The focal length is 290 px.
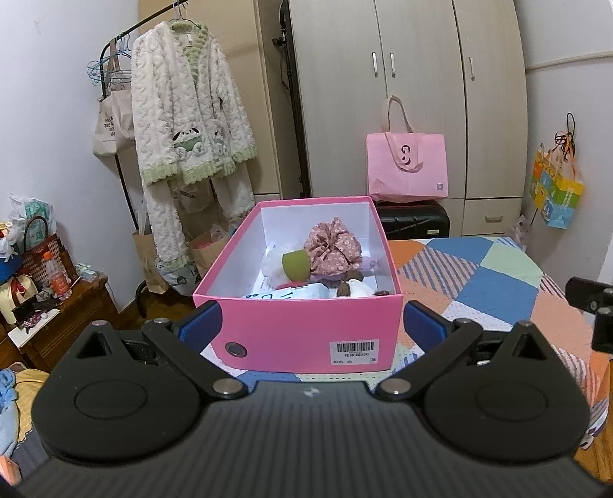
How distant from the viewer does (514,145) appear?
1.008 meters

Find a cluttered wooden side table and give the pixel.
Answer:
[58, 307]

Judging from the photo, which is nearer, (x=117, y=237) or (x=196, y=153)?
(x=196, y=153)

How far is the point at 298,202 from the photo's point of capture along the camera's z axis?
50.4 cm

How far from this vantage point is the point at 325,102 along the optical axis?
1057mm

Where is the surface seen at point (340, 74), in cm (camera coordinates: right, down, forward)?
(12.5, -64.4, 99.9)

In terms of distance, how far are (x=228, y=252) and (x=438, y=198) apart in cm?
88.5

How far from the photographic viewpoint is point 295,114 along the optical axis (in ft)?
3.973

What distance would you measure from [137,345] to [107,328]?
0.046ft

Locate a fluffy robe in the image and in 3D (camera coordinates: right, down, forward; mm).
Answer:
(184, 115), at (-431, -418, 857)

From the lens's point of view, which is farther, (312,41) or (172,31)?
(312,41)

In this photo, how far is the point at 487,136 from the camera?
1014 millimetres

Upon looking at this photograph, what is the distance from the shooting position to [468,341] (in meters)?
0.074

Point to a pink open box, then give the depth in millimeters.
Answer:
(291, 330), 260 millimeters

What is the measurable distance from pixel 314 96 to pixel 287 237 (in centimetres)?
77.0

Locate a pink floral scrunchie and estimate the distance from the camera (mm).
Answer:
[334,245], 424 mm

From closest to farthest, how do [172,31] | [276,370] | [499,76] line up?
[276,370] → [172,31] → [499,76]

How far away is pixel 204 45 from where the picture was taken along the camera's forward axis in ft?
2.952

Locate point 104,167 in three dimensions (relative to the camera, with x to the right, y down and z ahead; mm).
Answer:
(-1030, -347, 1135)

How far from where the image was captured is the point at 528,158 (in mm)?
1018

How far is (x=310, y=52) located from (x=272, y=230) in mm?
853
